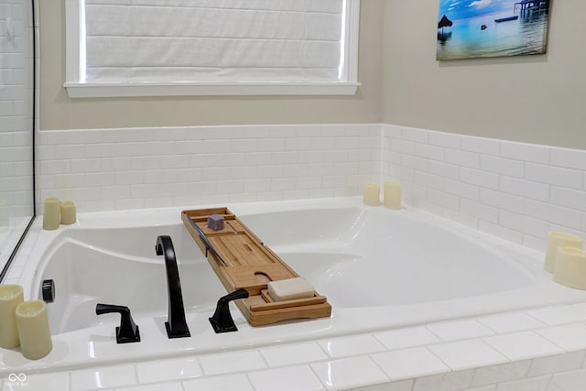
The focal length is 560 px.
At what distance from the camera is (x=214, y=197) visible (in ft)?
10.2

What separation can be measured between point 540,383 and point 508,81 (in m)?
1.38

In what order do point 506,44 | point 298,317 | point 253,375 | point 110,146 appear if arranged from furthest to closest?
point 110,146 → point 506,44 → point 298,317 → point 253,375

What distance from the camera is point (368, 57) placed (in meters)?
3.28

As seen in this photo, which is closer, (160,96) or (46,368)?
(46,368)

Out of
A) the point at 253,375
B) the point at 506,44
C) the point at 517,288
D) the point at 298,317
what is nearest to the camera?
the point at 253,375

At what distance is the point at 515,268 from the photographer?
7.00 ft

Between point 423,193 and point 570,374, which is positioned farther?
point 423,193

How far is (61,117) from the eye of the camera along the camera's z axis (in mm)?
2793

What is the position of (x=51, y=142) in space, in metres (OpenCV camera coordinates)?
(-1.20, -0.26, 2.79)

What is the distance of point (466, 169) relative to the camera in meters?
2.68

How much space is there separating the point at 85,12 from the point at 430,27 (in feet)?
5.70

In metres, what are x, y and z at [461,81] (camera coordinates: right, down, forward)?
(0.81, -0.55, 2.70)

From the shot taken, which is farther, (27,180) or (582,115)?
(27,180)

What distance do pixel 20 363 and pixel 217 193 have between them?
1.84m

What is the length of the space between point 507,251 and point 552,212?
231 mm

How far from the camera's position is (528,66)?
2285 millimetres

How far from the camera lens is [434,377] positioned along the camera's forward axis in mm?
1346

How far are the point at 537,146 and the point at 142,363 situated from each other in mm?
1744

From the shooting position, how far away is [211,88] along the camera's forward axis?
299 cm

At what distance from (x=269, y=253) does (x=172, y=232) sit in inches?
28.5

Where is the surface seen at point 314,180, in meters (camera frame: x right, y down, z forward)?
(0.13, -0.09, 3.27)

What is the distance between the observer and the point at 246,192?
124 inches
